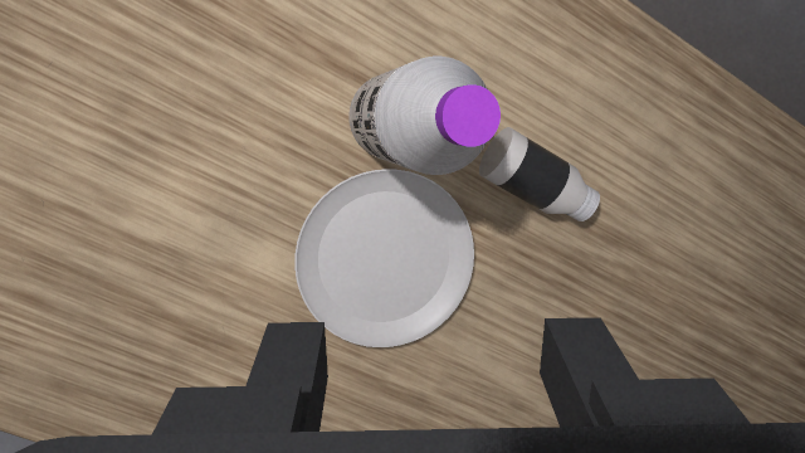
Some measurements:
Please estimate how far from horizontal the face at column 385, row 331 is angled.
About 25°
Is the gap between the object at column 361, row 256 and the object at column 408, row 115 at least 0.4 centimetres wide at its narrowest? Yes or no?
Yes
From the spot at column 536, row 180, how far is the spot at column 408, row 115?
About 18.2 centimetres
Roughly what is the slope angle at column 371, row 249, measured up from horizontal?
About 0°
